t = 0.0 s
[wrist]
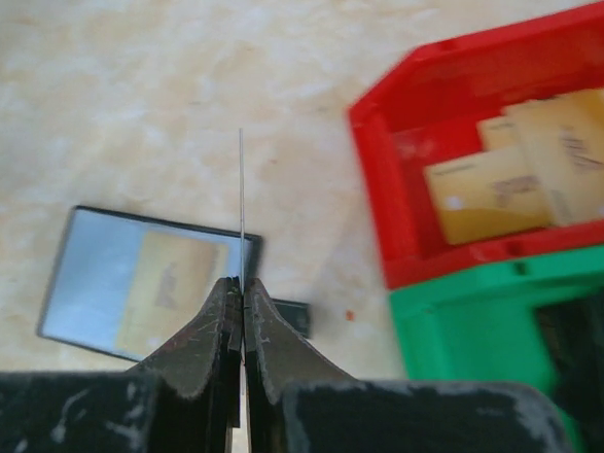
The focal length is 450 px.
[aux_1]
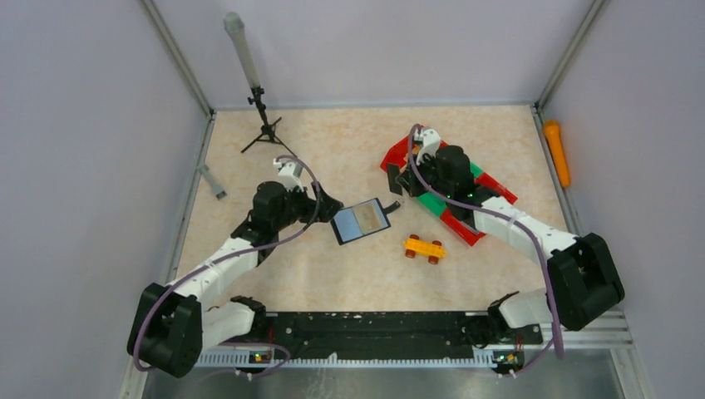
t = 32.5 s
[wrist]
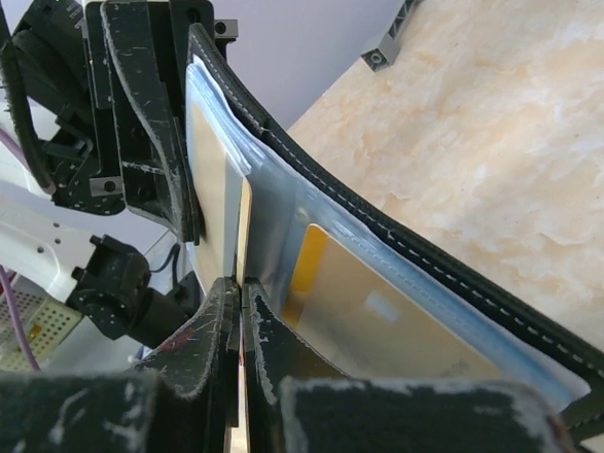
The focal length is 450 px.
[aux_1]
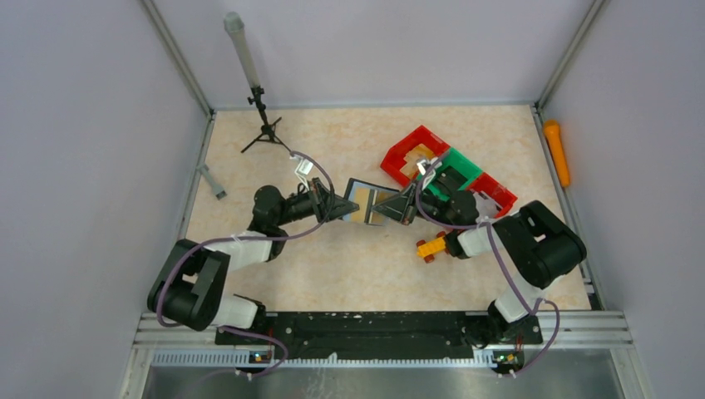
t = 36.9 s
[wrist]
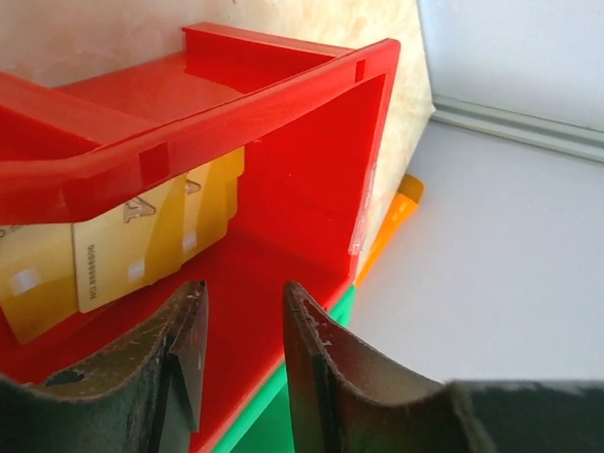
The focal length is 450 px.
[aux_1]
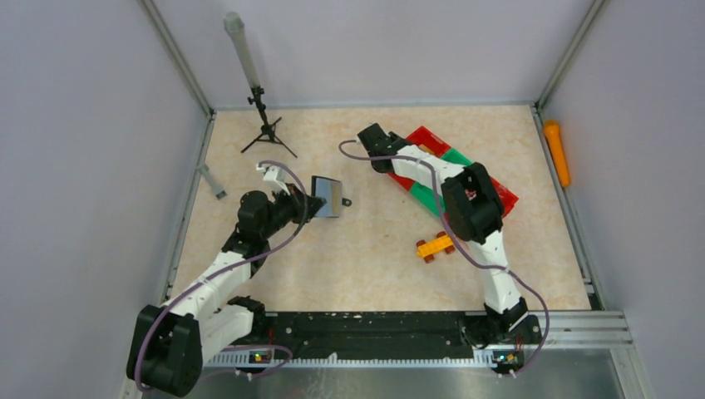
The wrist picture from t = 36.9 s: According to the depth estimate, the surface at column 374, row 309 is sixty centimetres from the camera.
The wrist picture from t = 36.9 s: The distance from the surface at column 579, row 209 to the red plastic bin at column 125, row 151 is fifty-nine centimetres.
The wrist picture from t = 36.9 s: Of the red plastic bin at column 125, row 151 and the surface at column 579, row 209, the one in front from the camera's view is the red plastic bin at column 125, row 151.
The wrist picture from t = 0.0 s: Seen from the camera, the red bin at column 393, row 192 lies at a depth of twenty-seven centimetres.
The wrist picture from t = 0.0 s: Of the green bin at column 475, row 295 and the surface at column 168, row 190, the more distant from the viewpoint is the surface at column 168, row 190.
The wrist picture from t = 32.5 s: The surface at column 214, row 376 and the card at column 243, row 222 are seven centimetres apart.
